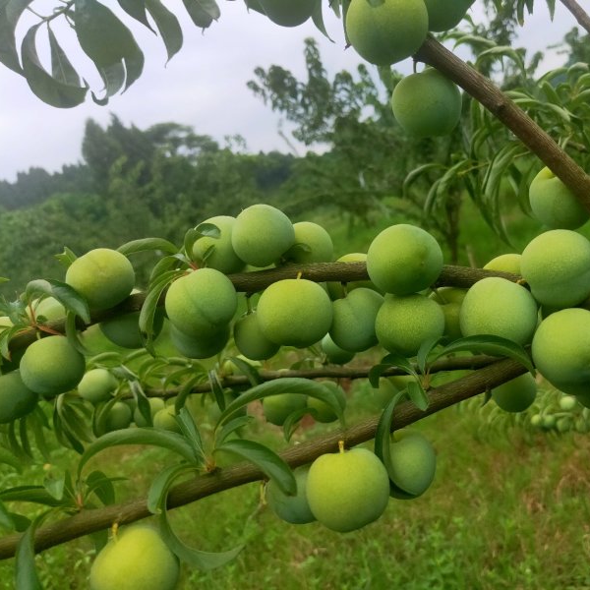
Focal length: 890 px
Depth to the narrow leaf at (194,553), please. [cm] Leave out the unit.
46.0

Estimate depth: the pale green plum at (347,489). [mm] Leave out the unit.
459

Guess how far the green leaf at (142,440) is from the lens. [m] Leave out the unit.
0.461

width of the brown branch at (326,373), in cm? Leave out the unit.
0.7

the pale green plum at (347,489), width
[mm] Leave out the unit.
44

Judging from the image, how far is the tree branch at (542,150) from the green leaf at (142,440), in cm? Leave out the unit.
26.6

